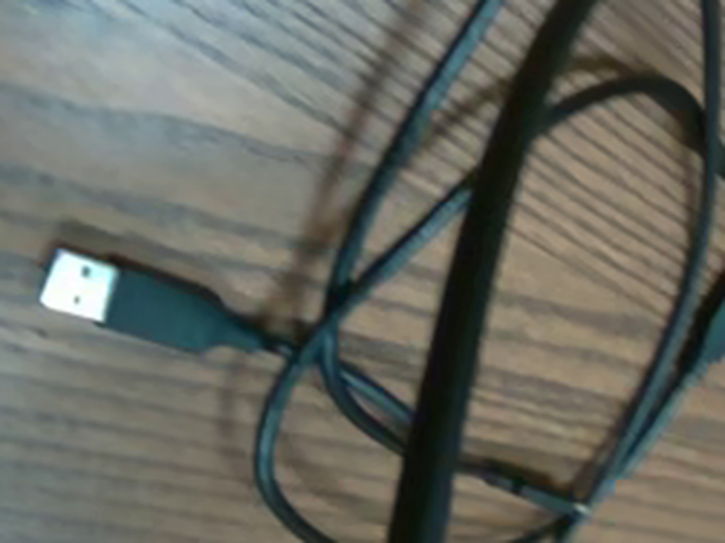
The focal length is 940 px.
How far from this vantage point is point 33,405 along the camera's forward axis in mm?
202

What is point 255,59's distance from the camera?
0.631 ft

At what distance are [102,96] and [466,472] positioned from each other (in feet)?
0.471

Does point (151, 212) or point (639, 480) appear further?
point (639, 480)

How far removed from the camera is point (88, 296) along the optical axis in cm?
19.1

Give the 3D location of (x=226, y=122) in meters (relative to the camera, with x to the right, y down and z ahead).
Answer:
(-0.028, -0.030, 0.195)

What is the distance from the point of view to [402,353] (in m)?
0.237

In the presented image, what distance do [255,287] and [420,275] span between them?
0.136ft

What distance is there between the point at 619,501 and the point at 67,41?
0.709 ft

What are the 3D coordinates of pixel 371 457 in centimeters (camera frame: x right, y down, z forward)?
(0.2, 5.0, 24.6)

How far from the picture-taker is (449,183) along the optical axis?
22.2 cm

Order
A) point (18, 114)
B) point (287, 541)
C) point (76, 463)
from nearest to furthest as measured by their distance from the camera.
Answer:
1. point (18, 114)
2. point (76, 463)
3. point (287, 541)

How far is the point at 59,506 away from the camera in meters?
0.215

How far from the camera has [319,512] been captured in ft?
0.814

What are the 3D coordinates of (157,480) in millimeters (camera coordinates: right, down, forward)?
(-50, 51, 223)

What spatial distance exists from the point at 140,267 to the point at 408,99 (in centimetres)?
6.9

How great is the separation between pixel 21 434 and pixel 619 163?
158mm

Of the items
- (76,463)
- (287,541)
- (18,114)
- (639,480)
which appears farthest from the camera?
(639,480)

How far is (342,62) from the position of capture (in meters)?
0.200

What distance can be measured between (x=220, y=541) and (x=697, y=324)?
15.0 centimetres

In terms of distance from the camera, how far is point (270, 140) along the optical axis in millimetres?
200

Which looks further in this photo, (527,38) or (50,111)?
(527,38)

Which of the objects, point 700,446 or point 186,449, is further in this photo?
point 700,446
